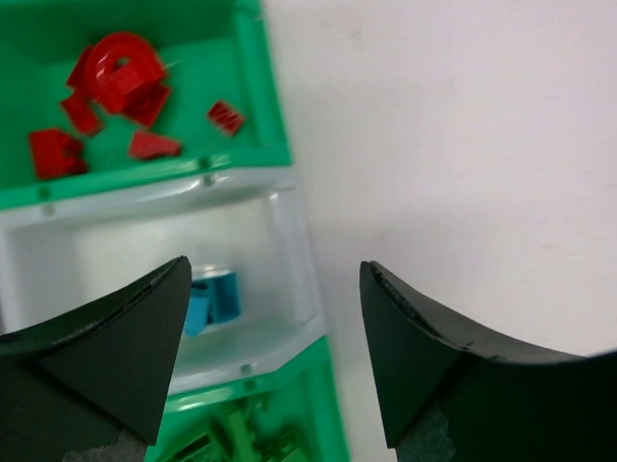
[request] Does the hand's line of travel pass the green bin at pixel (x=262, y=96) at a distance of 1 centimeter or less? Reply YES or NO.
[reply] NO
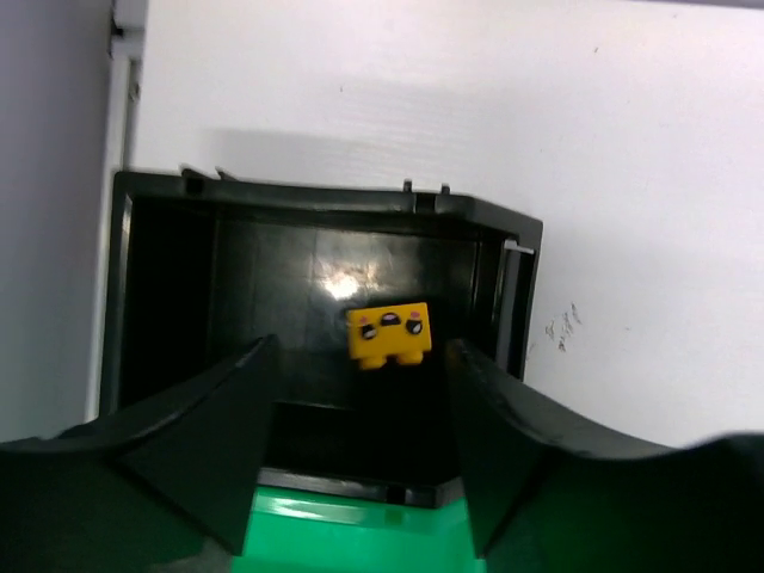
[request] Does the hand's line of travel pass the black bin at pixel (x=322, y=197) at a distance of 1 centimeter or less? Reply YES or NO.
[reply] NO
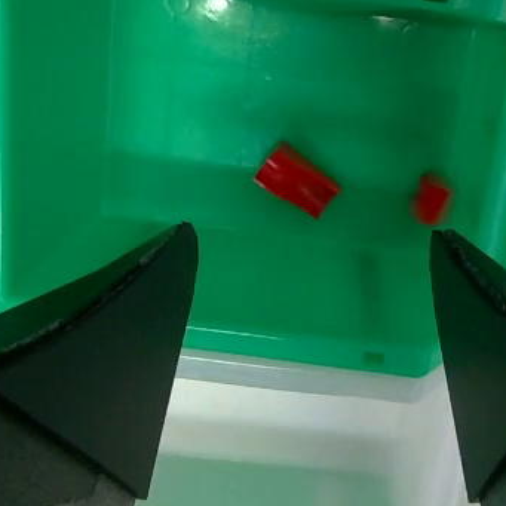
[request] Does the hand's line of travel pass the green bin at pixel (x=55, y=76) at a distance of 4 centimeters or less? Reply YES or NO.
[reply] NO
